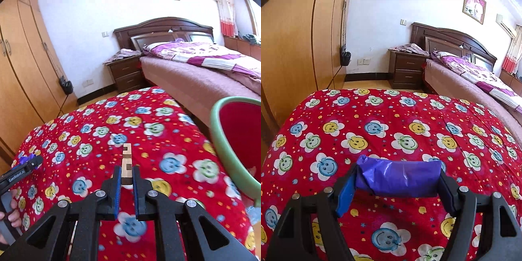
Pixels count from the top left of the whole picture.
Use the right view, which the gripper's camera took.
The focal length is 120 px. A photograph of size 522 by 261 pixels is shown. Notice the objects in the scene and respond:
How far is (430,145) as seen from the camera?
18.3 centimetres

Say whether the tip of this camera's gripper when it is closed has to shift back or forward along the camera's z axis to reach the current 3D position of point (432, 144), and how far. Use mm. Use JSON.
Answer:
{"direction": "forward", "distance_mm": 56}

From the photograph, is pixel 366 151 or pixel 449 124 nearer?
pixel 366 151

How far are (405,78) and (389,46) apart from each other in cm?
55.5

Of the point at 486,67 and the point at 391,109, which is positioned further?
the point at 486,67

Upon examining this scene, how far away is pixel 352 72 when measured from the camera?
5.326 ft

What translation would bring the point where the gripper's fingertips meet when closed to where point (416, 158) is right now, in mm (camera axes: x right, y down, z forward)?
(29, 1, 34)

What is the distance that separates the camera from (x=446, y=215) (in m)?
0.105

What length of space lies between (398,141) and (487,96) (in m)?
1.006

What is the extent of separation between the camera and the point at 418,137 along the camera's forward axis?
19.2 cm

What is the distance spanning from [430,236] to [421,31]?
6.655 feet

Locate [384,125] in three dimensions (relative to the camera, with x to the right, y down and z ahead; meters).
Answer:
(-0.012, -0.009, 0.207)

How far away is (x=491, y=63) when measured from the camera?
5.710 feet

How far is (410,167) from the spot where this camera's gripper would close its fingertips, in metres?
0.034

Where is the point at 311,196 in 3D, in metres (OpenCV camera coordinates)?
(-0.057, 0.047, 0.065)

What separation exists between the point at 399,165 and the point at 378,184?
2.3 centimetres

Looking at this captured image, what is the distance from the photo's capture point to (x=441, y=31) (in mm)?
1331

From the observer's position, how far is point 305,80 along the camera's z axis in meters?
0.418

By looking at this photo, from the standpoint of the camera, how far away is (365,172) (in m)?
0.095

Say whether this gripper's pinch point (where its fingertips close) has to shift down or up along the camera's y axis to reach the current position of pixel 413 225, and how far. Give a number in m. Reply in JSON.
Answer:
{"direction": "down", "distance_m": 0.060}

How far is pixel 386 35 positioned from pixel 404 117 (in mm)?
1709

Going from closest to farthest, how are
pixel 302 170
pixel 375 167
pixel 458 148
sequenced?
pixel 375 167, pixel 302 170, pixel 458 148

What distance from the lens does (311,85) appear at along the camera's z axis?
49.8 centimetres

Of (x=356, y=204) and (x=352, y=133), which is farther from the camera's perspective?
(x=352, y=133)

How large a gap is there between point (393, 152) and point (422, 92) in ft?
5.205

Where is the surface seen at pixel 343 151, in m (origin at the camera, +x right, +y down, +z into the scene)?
(-0.067, 0.028, 0.161)

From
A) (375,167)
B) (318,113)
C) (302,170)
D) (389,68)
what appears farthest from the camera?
(389,68)
